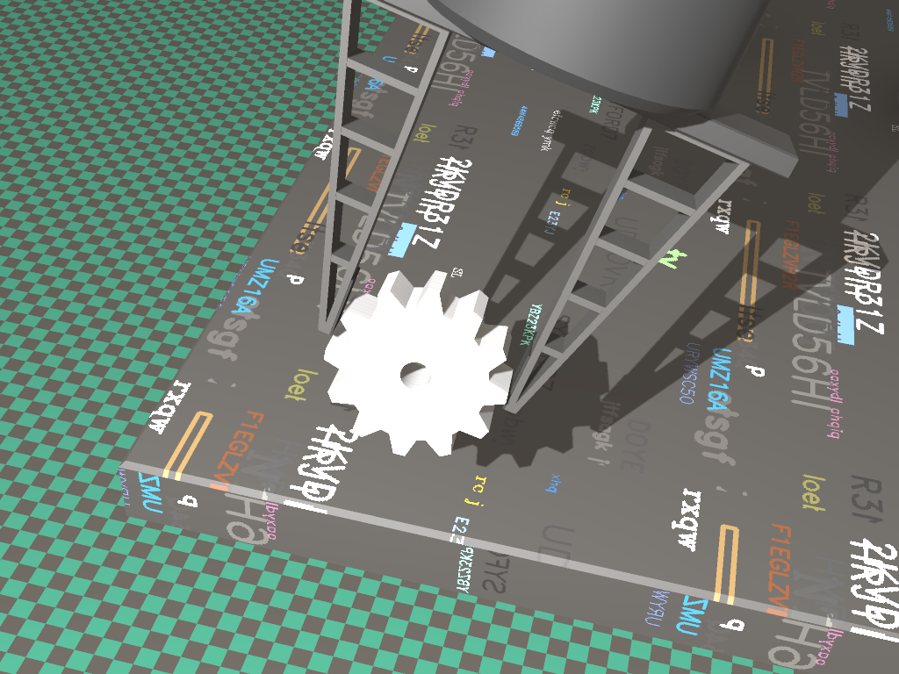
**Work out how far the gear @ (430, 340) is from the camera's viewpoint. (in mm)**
330

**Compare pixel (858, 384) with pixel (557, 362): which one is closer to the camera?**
pixel (557, 362)

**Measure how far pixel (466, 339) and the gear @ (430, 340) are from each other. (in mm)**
10

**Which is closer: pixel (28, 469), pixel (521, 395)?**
pixel (521, 395)

